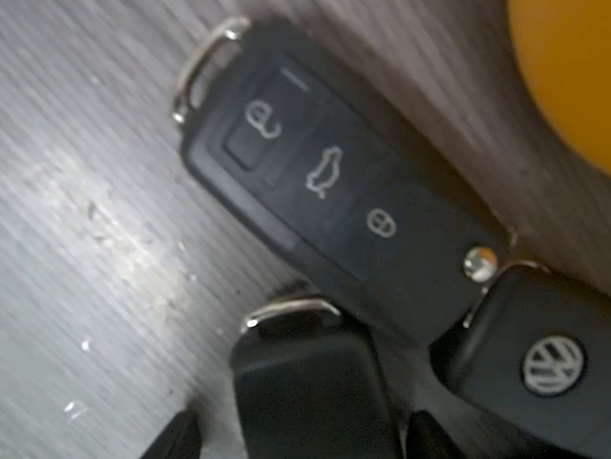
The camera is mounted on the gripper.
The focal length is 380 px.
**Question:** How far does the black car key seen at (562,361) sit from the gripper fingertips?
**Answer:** ~5.8 cm

